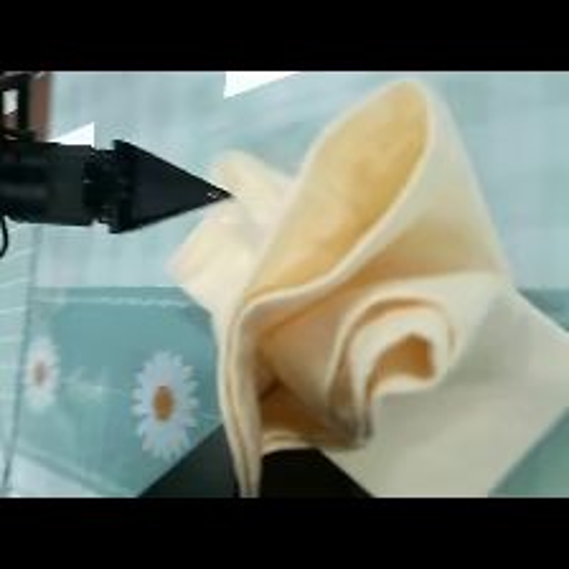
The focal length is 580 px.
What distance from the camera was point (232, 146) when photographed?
0.617 meters

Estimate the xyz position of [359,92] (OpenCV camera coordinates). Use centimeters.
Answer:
(9.6, -19.2, 50.0)

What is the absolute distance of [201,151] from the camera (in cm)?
65.7

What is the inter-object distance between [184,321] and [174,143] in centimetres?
22.2

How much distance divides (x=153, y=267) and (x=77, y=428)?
0.812ft

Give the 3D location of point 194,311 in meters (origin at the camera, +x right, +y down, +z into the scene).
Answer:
(-0.057, -0.006, 0.631)

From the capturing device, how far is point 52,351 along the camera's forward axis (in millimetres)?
860

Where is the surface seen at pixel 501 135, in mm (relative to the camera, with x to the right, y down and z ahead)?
(176, -125, 404)

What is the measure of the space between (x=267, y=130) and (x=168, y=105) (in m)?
0.201

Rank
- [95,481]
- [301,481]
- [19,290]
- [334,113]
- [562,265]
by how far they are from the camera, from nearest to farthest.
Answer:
[301,481]
[562,265]
[334,113]
[95,481]
[19,290]

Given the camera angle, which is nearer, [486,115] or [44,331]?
[486,115]

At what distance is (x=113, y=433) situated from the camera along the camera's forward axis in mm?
711

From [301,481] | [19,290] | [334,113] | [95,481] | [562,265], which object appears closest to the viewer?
[301,481]

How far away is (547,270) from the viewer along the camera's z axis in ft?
1.222

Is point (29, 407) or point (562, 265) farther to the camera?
point (29, 407)

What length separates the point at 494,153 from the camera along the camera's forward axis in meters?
0.407

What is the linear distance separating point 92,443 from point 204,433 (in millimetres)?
220

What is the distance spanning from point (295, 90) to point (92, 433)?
18.84 inches

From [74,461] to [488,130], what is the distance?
621 mm

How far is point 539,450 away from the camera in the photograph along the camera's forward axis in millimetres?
347

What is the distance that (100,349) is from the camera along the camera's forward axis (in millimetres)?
762

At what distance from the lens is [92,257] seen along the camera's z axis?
32.07 inches

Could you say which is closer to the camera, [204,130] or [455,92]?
[455,92]
